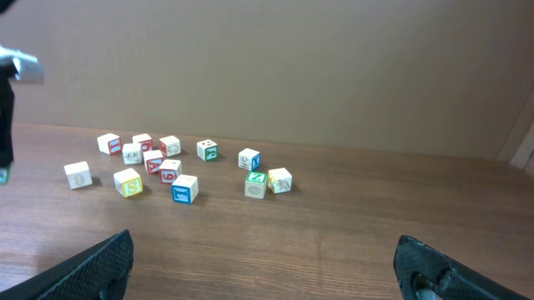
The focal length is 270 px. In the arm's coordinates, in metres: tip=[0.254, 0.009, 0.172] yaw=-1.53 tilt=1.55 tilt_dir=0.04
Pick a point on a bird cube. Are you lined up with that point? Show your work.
Bird cube: pixel (77, 170)
Spot straight below the gripper: below the picture
Offset right in the picture ~ -0.286 m
Offset up in the picture ~ 0.295 m
Picture right, in the arm's axes = (cos(yaw), sin(yaw)) = (cos(-1.53), sin(-1.53)) = (0.041, -0.999)
Picture up, in the arm's axes = (-sin(yaw), cos(yaw)) = (0.999, 0.041)
Move = offset right * picture right + offset up * picture up = -0.286 * (0.041, -0.999) + 0.295 * (0.999, 0.041) = (0.283, 0.298) m
Goal = tip + move = (0.254, 0.009) + (0.283, 0.298) = (0.537, 0.307) m
Distance to move = sqrt(0.283**2 + 0.298**2) = 0.411 m
Lined up (within 0.02 m)? 0.411 >= 0.02, so no
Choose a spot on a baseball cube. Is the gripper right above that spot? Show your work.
Baseball cube: pixel (128, 183)
Spot straight below the gripper: below the picture
Offset right in the picture ~ -0.198 m
Offset up in the picture ~ 0.278 m
Picture right, in the arm's axes = (cos(yaw), sin(yaw)) = (cos(-1.53), sin(-1.53)) = (0.041, -0.999)
Picture up, in the arm's axes = (-sin(yaw), cos(yaw)) = (0.999, 0.041)
Move = offset right * picture right + offset up * picture up = -0.198 * (0.041, -0.999) + 0.278 * (0.999, 0.041) = (0.270, 0.209) m
Goal = tip + move = (0.254, 0.009) + (0.270, 0.209) = (0.524, 0.218) m
Distance to move = sqrt(0.270**2 + 0.209**2) = 0.341 m
Lined up (within 0.02 m)? 0.341 >= 0.02, so no
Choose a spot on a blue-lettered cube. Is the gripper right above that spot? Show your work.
Blue-lettered cube: pixel (249, 157)
Spot straight below the gripper: below the picture
Offset right in the picture ~ -0.020 m
Offset up in the picture ~ 0.379 m
Picture right, in the arm's axes = (cos(yaw), sin(yaw)) = (cos(-1.53), sin(-1.53)) = (0.041, -0.999)
Picture up, in the arm's axes = (-sin(yaw), cos(yaw)) = (0.999, 0.041)
Move = offset right * picture right + offset up * picture up = -0.020 * (0.041, -0.999) + 0.379 * (0.999, 0.041) = (0.378, 0.036) m
Goal = tip + move = (0.254, 0.009) + (0.378, 0.036) = (0.632, 0.045) m
Distance to move = sqrt(0.378**2 + 0.036**2) = 0.380 m
Lined up (within 0.02 m)? 0.380 >= 0.02, so no
